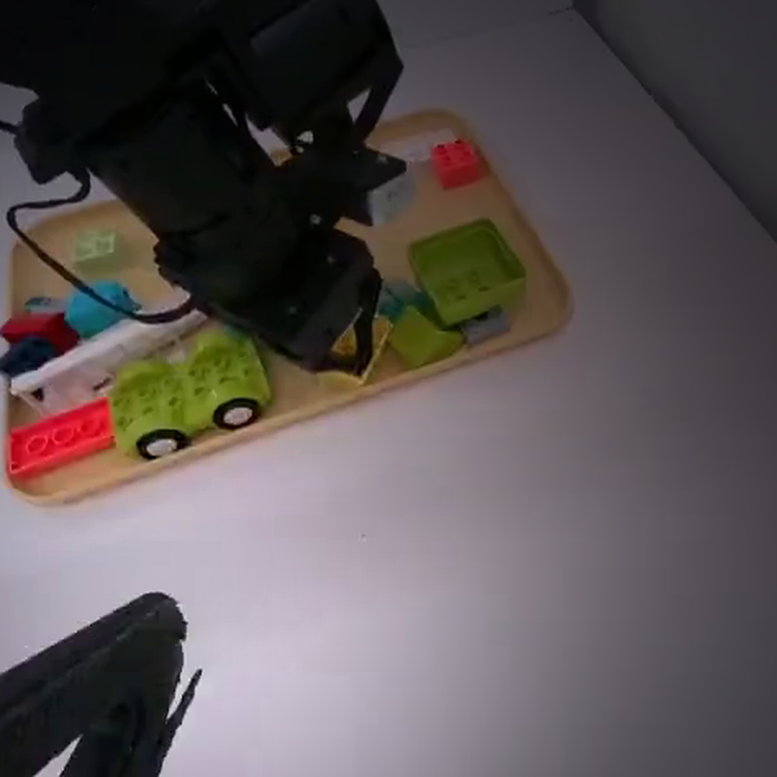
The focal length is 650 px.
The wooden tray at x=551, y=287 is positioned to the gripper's right.
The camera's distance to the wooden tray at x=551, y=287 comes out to 462mm.
